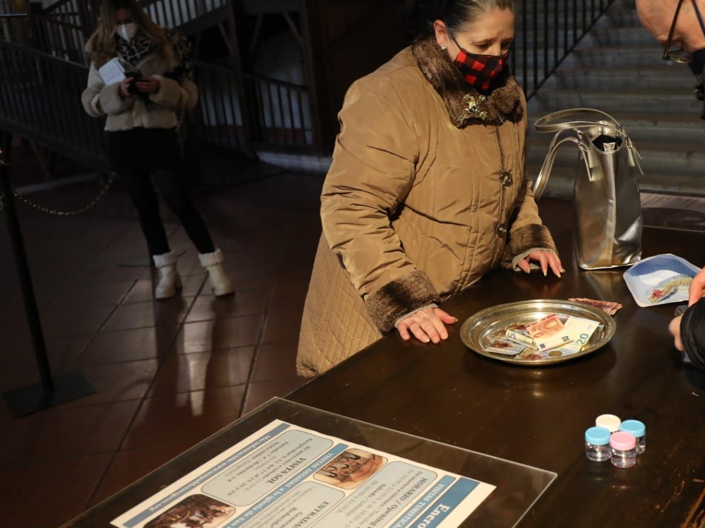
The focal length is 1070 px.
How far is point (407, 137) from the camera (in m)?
2.073
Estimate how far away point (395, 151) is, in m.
2.061
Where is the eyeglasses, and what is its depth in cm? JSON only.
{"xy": [672, 34], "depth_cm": 163.3}
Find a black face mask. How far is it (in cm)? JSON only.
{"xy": [702, 52], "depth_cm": 166.3}
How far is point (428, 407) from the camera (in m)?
1.683
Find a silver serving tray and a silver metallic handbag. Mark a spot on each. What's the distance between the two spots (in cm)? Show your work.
Silver serving tray: at (530, 315), depth ≈ 200.8 cm
Silver metallic handbag: at (598, 186), depth ≈ 220.4 cm
Difference in the image plane ≈ 28.6 cm
Depth difference = 220.4 - 200.8 = 19.6 cm
Total distance = √(difference in the image plane² + depth difference²) = √(28.6² + 19.6²) = 34.7 cm
